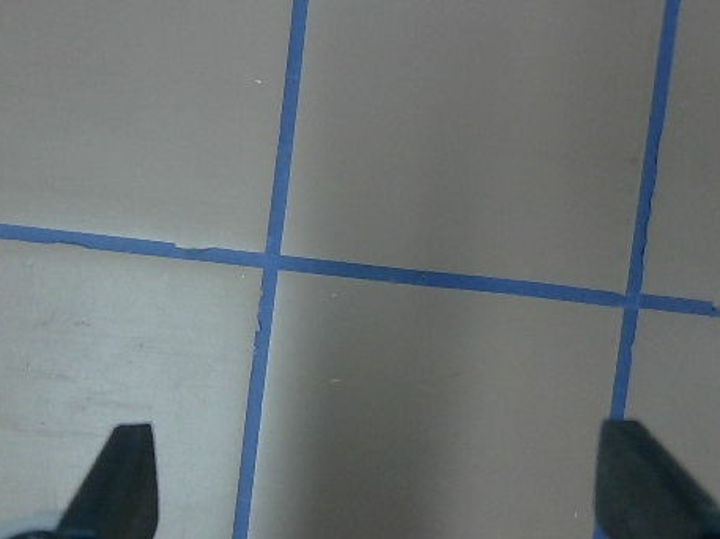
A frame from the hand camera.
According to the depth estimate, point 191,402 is 47.9 cm from the camera.
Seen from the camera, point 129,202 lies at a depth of 47.0 cm.
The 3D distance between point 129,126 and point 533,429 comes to 32.9 cm.
